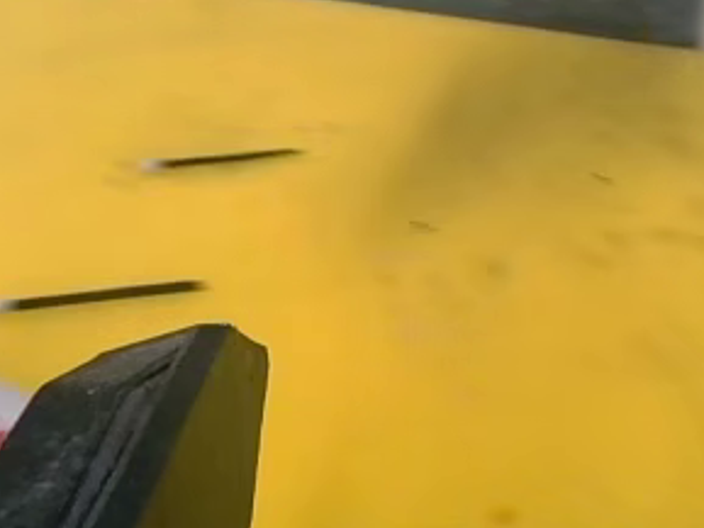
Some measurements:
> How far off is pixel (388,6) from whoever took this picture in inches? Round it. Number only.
18
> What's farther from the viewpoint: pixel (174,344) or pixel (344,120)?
pixel (344,120)
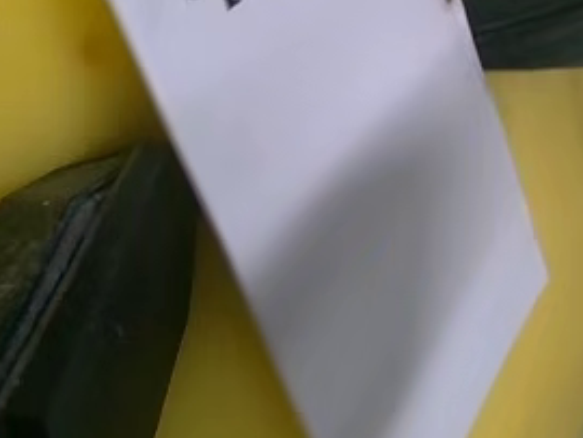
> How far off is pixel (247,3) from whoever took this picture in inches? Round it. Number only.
4
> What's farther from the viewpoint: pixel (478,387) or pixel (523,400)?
pixel (523,400)
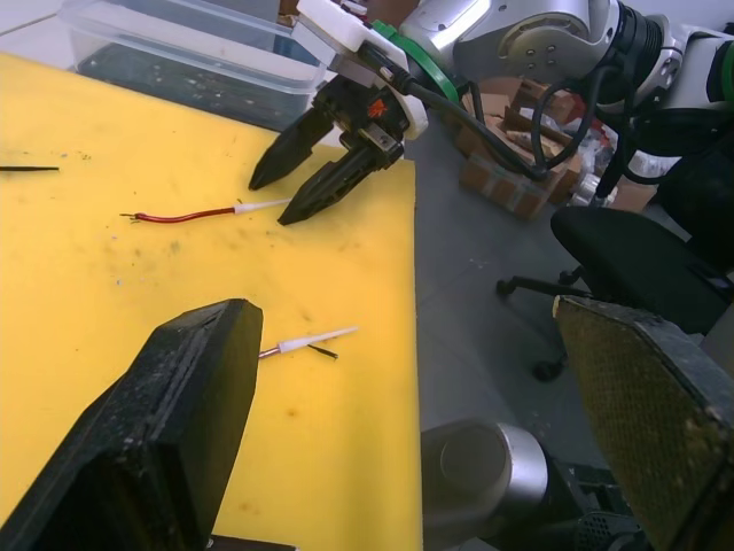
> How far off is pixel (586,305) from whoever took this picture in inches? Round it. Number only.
4
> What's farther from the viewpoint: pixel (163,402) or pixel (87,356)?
pixel (87,356)
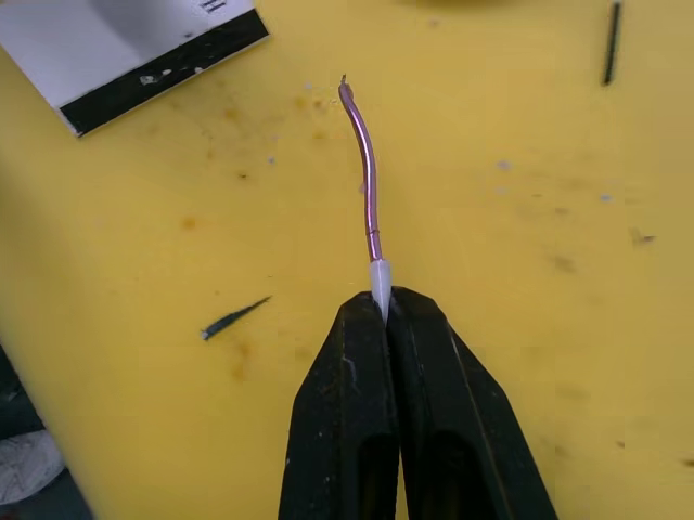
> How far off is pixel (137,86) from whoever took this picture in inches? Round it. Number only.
6
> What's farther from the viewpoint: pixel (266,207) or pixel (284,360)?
pixel (266,207)
